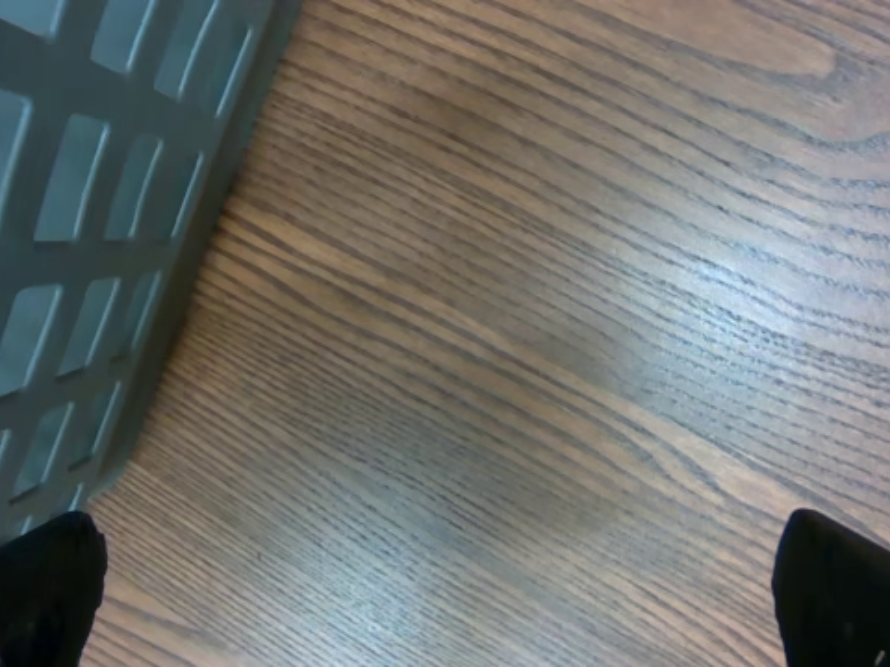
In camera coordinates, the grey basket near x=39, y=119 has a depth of 4.2 inches.
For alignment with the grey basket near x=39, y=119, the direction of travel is left.
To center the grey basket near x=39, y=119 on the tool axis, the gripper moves 2.7 inches left and 2.4 inches up.
